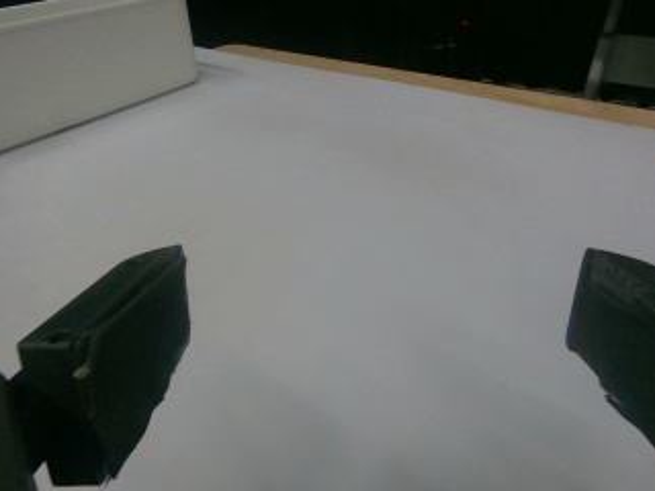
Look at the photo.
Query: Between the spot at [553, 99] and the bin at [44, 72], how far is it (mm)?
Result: 480 mm
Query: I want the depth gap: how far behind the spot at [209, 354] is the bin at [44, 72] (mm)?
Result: 183 mm
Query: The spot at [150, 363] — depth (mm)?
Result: 74 mm
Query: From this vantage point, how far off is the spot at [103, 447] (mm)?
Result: 62 mm
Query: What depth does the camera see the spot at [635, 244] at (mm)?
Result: 240 mm
